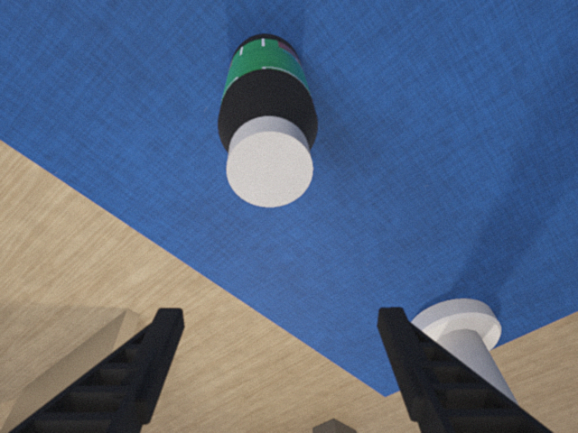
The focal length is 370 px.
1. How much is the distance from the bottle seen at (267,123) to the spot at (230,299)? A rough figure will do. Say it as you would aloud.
One thousand four hundred eighty-three millimetres.
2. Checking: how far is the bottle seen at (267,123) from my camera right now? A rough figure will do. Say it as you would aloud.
One hundred twenty-seven millimetres.
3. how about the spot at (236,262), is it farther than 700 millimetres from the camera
No.
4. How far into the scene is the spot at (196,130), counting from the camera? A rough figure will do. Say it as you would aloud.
Two hundred forty-seven millimetres.
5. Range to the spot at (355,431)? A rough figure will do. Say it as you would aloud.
Two thousand three hundred thirteen millimetres.
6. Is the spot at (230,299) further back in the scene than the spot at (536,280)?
Yes.
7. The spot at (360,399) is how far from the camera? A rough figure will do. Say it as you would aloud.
Two thousand one hundred four millimetres.
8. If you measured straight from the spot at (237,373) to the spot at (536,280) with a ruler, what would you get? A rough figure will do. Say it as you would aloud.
One thousand seven hundred forty-eight millimetres.
